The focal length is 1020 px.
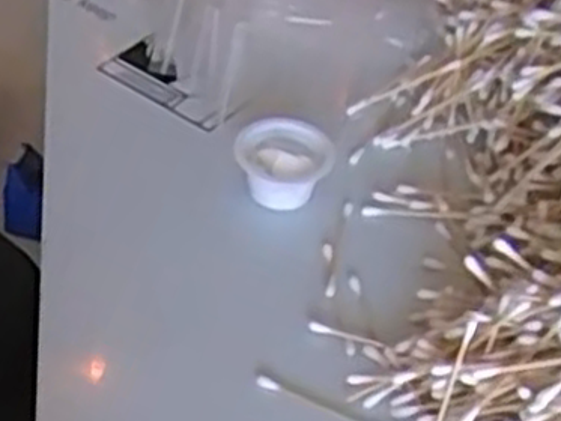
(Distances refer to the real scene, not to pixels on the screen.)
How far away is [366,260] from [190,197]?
121mm

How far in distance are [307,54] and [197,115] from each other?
0.115 meters

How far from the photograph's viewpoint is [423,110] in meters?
0.614

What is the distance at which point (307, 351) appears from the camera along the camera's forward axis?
0.497 m

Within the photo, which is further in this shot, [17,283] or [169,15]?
[169,15]

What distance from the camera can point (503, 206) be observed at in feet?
1.831

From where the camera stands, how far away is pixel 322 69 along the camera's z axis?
710 mm

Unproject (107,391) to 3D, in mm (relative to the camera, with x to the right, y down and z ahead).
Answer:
(-85, 89, 493)

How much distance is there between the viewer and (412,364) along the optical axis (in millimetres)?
482

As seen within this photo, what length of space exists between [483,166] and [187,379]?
8.82 inches

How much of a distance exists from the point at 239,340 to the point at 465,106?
0.216 meters

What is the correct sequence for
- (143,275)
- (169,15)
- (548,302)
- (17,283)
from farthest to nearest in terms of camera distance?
(169,15)
(143,275)
(17,283)
(548,302)

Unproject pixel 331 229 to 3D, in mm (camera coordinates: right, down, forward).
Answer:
(28, 11, 560)

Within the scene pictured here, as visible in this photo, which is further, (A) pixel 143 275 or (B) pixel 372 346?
(A) pixel 143 275

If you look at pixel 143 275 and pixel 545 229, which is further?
pixel 143 275

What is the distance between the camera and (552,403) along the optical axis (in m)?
0.429

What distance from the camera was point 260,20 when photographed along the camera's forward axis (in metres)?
0.684

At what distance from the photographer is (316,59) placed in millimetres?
704

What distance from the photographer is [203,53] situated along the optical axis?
0.655 m

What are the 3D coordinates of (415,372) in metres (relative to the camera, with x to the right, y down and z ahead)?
(0.063, 0.076, 0.477)

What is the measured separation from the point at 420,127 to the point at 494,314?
175 millimetres

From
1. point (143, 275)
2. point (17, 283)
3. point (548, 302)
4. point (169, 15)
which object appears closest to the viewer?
point (548, 302)

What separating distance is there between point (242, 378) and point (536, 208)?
18.3 centimetres
